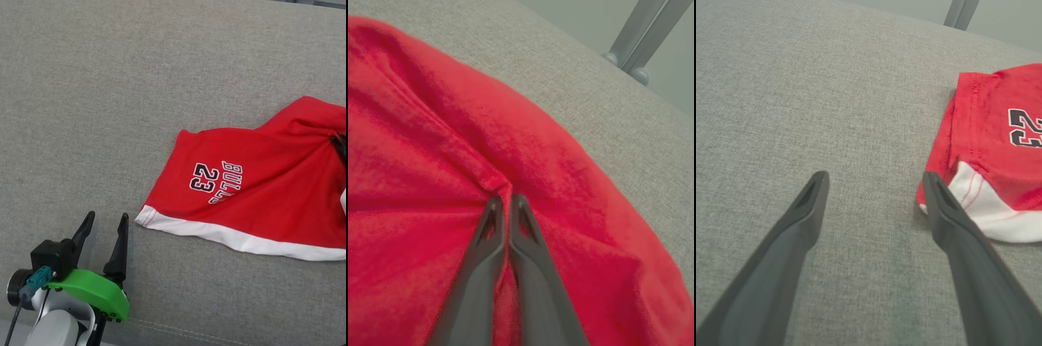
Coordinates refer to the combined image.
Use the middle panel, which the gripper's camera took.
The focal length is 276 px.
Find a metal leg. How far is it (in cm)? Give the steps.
Position in the image: (649, 27)
Endpoints: (633, 8), (670, 31)
Span in the image = √((670 - 633)² + (31 - 8)²) = 44 px
True span ≈ 7.2 cm
Depth = focal length × true span / span in the image = 276 × 7.2 / 44 = 45.2 cm
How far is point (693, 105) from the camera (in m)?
0.489
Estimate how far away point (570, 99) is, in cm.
18.8
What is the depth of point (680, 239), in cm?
14.2
